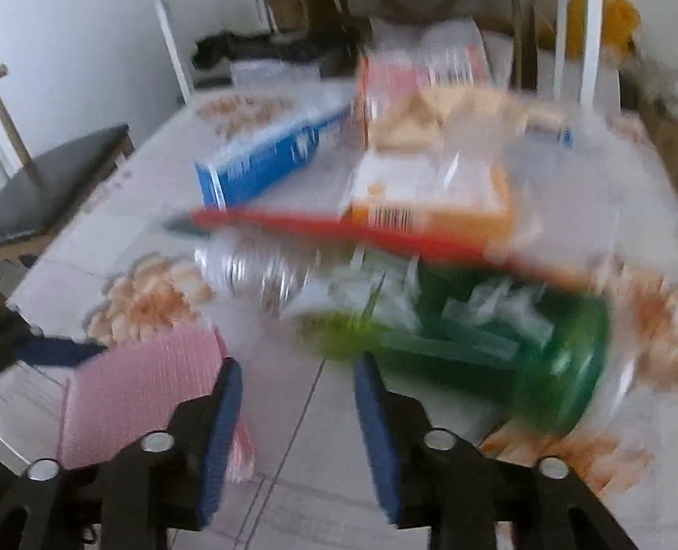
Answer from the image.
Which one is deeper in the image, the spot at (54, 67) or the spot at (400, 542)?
spot at (54, 67)
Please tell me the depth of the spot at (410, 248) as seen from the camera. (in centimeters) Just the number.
17.0
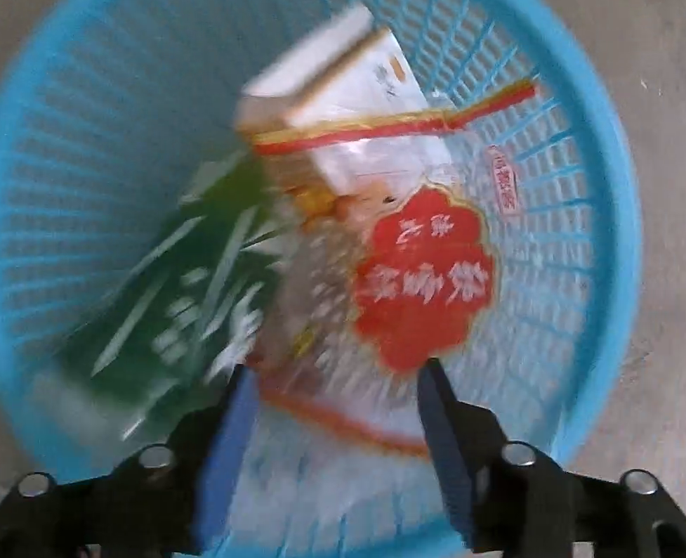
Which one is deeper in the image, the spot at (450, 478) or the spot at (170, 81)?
spot at (170, 81)
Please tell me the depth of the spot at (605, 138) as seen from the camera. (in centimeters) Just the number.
11.2
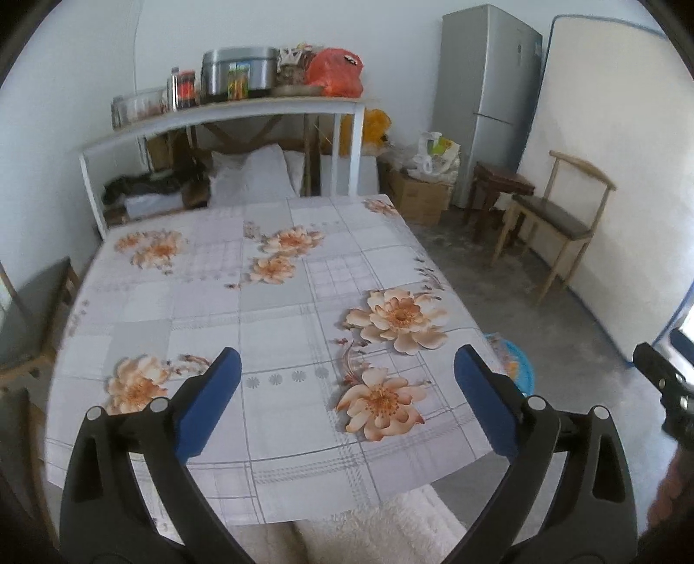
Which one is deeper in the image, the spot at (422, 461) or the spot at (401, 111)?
spot at (401, 111)
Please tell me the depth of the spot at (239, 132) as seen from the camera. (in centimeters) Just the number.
169.1
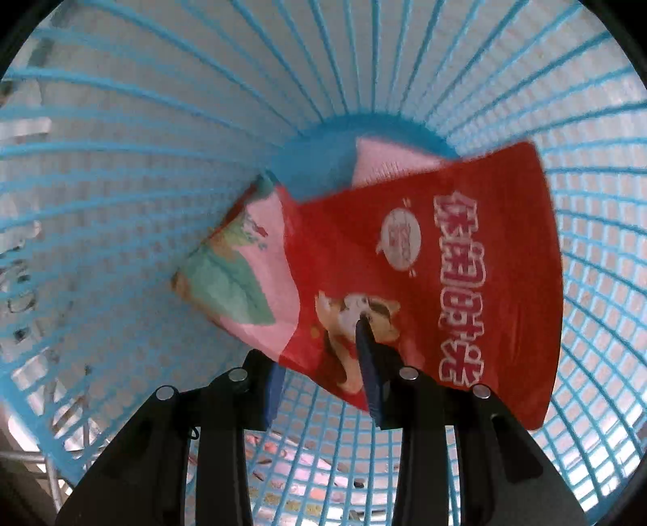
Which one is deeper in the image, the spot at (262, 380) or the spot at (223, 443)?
spot at (262, 380)
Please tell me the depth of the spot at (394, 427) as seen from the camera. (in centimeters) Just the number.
6.6
